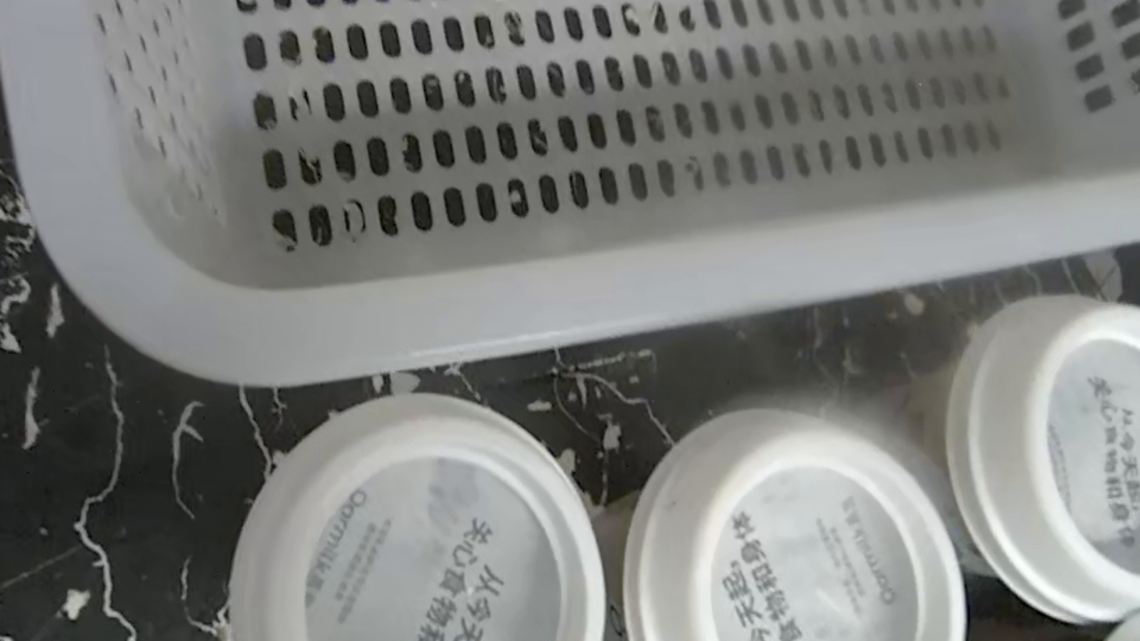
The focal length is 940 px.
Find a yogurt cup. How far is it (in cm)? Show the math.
Pixel: (413, 565)
Edge pixels: (232, 613), (602, 597)
Span in pixels = √((602 − 232)² + (613 − 597)²) = 370 px
Real span ≈ 6.8 cm
Depth = focal length × real span ÷ span in pixels = 940 × 6.8 ÷ 370 = 17.3 cm
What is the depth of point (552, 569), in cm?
17.9
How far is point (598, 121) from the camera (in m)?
0.273
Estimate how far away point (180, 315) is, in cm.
13.9
